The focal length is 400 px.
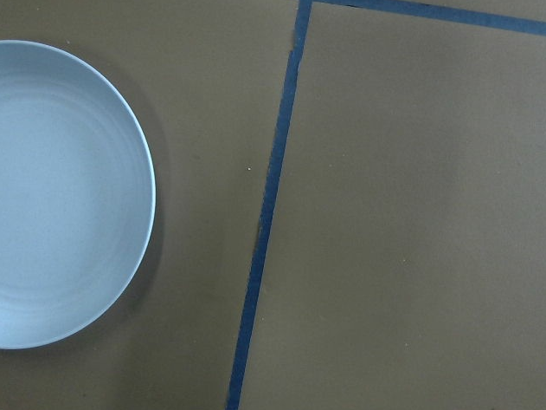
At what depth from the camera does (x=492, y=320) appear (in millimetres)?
304

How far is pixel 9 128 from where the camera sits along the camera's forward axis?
1.040 ft

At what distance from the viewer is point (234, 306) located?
315mm

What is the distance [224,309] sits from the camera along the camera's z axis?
1.033ft

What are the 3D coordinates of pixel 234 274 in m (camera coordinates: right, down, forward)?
(-0.030, 0.054, 0.314)

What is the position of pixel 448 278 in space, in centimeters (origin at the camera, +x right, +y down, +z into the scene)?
(13.4, 5.6, 30.5)

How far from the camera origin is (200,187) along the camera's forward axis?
31.5 cm

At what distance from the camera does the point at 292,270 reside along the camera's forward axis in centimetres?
31.2

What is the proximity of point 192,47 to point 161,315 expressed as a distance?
0.697 ft

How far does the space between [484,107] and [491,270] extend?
123 mm

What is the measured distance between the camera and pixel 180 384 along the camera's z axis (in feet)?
1.041

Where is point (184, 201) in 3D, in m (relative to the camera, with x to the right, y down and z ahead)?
(-0.070, -0.003, 0.316)

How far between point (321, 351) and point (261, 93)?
20.6 centimetres

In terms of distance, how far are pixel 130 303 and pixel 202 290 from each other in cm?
6.0

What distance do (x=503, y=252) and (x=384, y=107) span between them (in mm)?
142

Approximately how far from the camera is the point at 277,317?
313 millimetres

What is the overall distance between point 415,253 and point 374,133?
0.097 m

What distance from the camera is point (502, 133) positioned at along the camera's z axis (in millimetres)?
301
